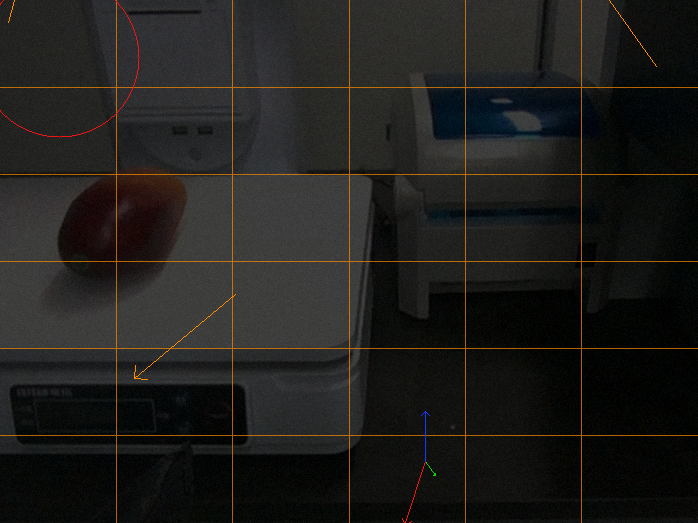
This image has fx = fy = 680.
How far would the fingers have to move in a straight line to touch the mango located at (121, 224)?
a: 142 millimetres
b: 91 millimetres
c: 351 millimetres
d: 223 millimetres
c
